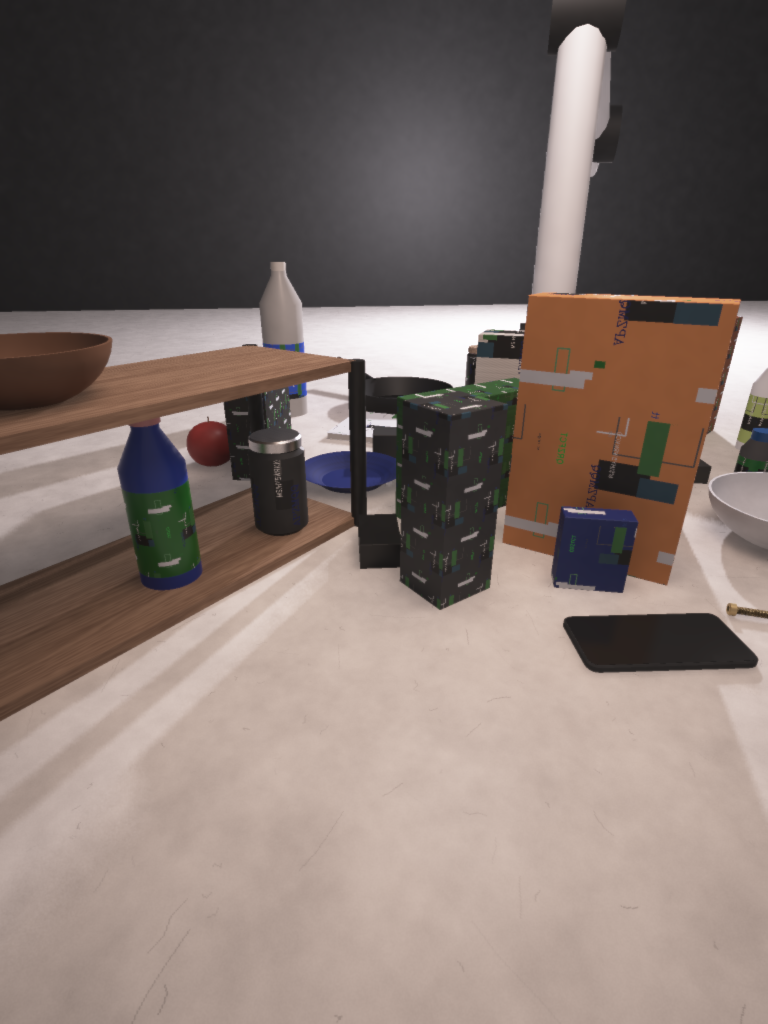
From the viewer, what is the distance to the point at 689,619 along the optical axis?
0.538 m

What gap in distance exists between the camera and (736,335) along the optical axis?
1053mm

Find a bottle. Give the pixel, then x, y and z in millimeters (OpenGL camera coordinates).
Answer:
(159, 508), at (-217, 3, -538)

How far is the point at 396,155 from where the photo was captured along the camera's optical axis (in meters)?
3.392

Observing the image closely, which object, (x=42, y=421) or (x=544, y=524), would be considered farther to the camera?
(x=544, y=524)

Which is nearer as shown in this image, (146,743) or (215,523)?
(146,743)

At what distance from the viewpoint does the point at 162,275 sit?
11.190 ft

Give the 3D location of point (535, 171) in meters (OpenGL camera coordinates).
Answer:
(0.978, 2.198, -3.584)

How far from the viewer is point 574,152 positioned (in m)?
0.963

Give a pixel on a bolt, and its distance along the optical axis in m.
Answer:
(745, 611), 0.551 m

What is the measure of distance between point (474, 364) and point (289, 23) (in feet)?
9.684

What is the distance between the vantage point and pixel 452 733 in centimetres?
42.0

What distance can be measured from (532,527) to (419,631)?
0.218 metres

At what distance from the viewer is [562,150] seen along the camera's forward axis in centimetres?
96.7

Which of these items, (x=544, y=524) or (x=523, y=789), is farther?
(x=544, y=524)

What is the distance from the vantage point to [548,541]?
662 mm

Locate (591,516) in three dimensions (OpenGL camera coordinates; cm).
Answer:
(21.2, -0.5, -56.8)

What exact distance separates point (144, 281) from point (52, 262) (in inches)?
19.90

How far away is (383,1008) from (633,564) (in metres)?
0.482
